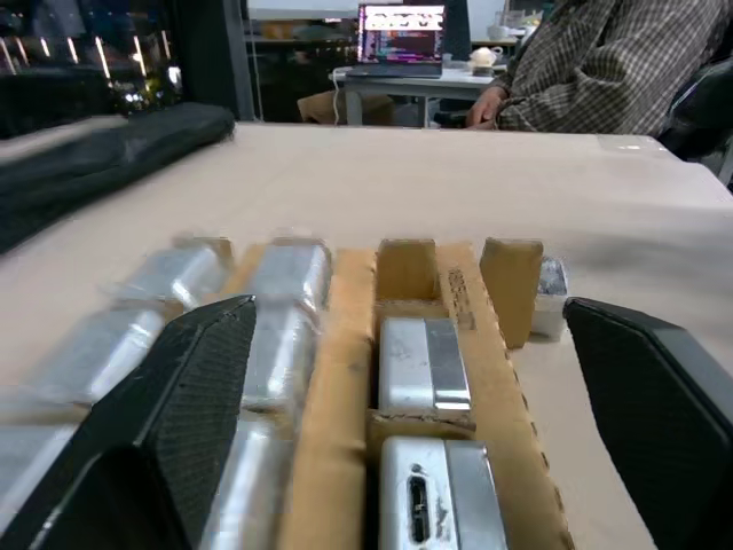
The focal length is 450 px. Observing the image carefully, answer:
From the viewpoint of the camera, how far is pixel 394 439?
10.2cm

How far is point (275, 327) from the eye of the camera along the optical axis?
5.32 inches

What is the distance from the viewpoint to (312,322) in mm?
143

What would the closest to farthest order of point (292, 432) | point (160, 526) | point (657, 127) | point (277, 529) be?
point (160, 526) < point (277, 529) < point (292, 432) < point (657, 127)

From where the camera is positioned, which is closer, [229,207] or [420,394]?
[420,394]

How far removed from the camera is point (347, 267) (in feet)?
0.599

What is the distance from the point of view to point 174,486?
0.061 m

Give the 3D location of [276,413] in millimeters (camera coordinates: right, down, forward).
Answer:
(-22, 32, 109)

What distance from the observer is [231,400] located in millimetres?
87

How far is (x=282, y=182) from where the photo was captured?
413mm

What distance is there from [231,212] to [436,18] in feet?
4.540

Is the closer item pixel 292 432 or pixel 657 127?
pixel 292 432

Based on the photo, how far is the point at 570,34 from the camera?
2.681 ft

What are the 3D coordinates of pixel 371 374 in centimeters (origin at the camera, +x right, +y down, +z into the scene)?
(0.2, 2.7, 13.0)

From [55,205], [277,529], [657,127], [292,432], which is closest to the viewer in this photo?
[277,529]

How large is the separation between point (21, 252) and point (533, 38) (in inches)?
40.24

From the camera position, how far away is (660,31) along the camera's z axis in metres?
0.668

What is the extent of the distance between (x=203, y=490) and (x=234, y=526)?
1.8 centimetres

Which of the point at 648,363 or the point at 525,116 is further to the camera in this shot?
the point at 525,116

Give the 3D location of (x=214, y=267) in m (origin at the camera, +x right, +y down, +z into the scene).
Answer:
(-0.062, -0.005, 0.184)

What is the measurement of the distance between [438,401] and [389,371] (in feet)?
0.052

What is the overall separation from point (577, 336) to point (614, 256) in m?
0.201

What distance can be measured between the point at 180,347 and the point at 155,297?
0.096 metres
